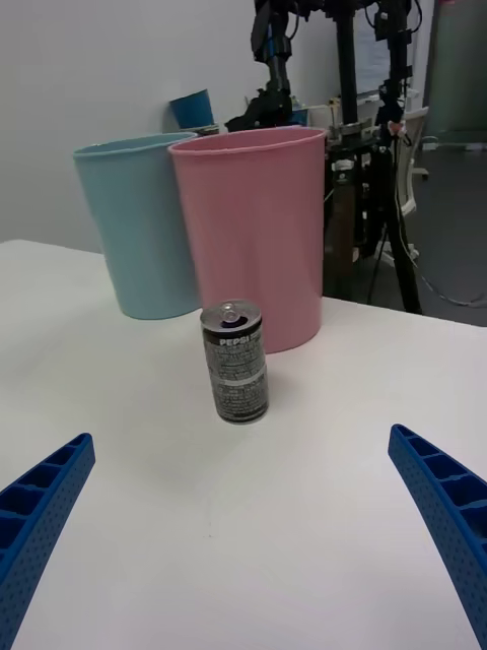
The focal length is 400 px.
The range offset of the pink bin at (x=253, y=235) beyond the surface at (x=176, y=605) is 14.5 centimeters.
The surface at (x=250, y=151) sits 34.3 centimeters from the camera.
From the surface at (x=176, y=605) to the can at (x=233, y=363) it is 17.1 centimeters.
The camera is separated from the surface at (x=391, y=155) by 82.4 centimeters.
